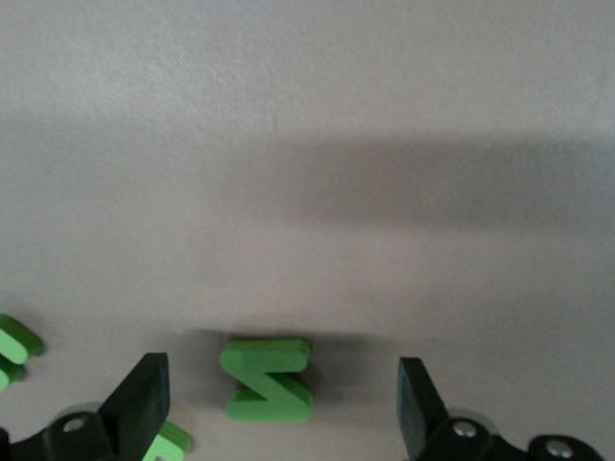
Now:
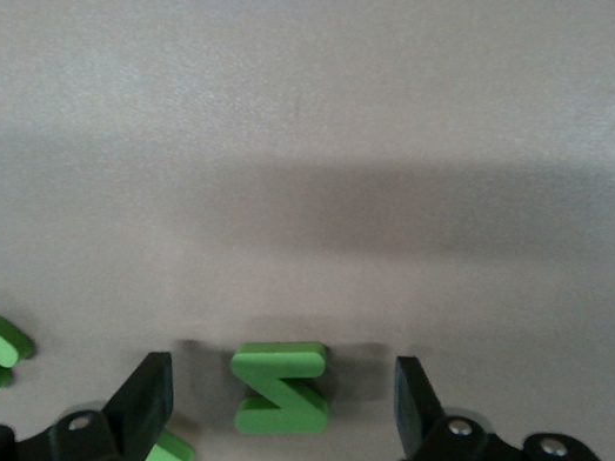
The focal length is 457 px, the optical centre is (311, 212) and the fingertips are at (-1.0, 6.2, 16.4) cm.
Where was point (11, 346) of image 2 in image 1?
[21, 345]
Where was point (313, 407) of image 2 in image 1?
[297, 398]
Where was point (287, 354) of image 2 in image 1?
[272, 350]
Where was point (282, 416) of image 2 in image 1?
[269, 407]
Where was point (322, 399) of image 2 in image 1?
[306, 391]
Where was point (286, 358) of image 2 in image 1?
[271, 354]
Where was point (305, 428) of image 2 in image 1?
[290, 418]
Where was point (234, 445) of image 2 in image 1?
[227, 432]
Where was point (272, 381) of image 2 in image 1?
[259, 375]
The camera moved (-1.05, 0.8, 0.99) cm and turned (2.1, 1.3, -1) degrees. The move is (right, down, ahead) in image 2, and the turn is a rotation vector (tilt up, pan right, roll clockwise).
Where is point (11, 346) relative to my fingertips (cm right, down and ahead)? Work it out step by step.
In image 1: (21, 345)
Lens distortion: small
With the camera's turn undone = (21, 345) rotated by (-2.1, -1.3, 1) degrees = (0, 360)
Disparity in y = 360 - 346 = 14 px
Pixels from centre = 360 - 212 = 148 px
Depth = (focal length × move down - pixels from centre × move ahead) / disparity = (457 × 0.8 - 148 × 0.99) / 14 = (365.6 - 146.52) / 14 = 219.08 / 14 = 15.6 cm
Right of the camera ≈ -10.4 cm
Down from the camera ≈ 4.6 cm
Offset = (right, down, depth) - fingertips = (-10.4, 4.6, 15.6) - (-1.0, 6.2, 16.4) = (-9.4, -1.6, -0.8) cm
Between the fingers? no
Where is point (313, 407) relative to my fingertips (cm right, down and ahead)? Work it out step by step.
In image 1: (297, 398)
Lens distortion: small
With the camera's turn undone = (297, 398) rotated by (-2.1, -1.3, 1) degrees = (283, 418)
Disparity in x = 283 - 313 = -30 px
Pixels from centre = 283 - 311 = -28 px
Depth = (focal length × move right - pixels from centre × move ahead) / disparity = (457 × (-1.05) - (-28) × 0.99) / (-30) = (-479.85 - (-27.72)) / (-30) = -452.13 / (-30) = 15.1 cm
Right of the camera = (x - centre x) × depth / focal length = (313 - 311) × 15.1 / 457 = 0.1 cm
Down from the camera = (y - centre y) × depth / focal length = (407 - 212) × 15.1 / 457 = 6.4 cm
Offset = (right, down, depth) - fingertips = (0.1, 6.4, 15.1) - (-1.0, 6.2, 16.4) = (1.1, 0.2, -1.3) cm
Between the fingers? yes
